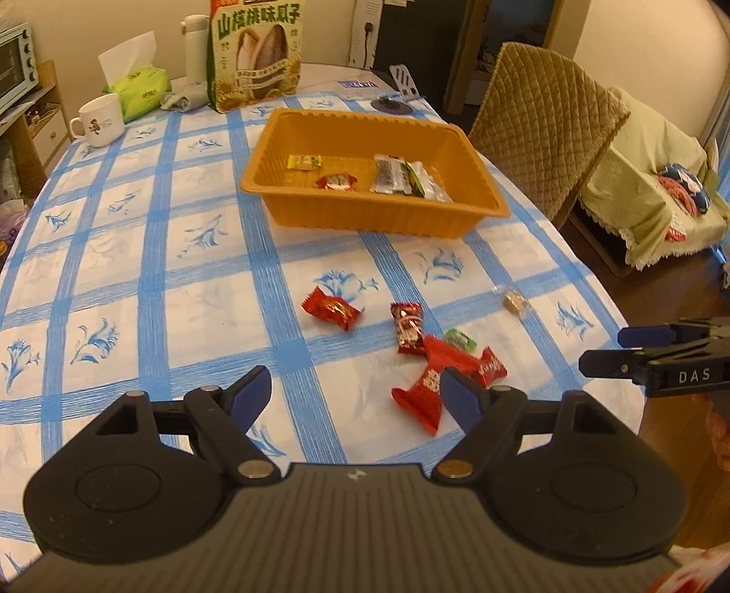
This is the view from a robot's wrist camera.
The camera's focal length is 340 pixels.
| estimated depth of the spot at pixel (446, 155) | 46.0 cm |
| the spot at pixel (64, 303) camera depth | 26.4 cm |
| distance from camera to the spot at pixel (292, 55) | 55.3 cm |
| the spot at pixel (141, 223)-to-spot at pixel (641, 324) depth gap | 100.2 cm |
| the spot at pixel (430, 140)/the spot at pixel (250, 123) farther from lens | the spot at pixel (250, 123) |
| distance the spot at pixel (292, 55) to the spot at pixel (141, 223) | 45.4 cm |
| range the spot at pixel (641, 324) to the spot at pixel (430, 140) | 173.8 cm |
